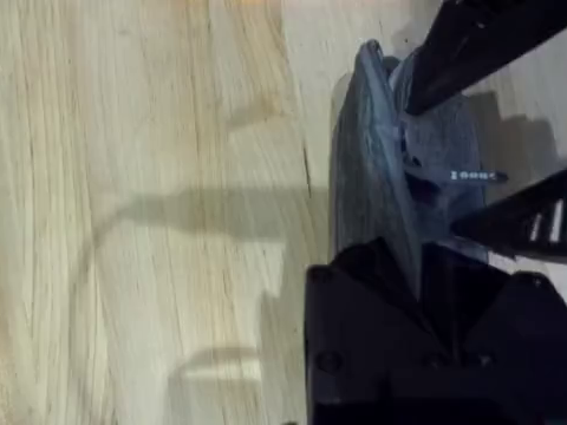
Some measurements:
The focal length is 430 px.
### How far away from the viewer does the point at column 551, row 265 sit?
259 millimeters

### Could you check if the point at column 10, row 52 is closer to the camera than 430 millimeters?
yes

### Say the depth of the point at column 252, row 394.
260 millimeters

### Find the depth of the point at column 317, row 129.
271 millimeters

### Is the point at column 369, row 23 less than 600 millimeters from the camera?
yes

### How far do you reckon the point at column 44, row 280 is from the point at column 129, row 125?
110 millimeters

### So how far away from us is the point at column 129, row 125 in this picture?
277 millimeters

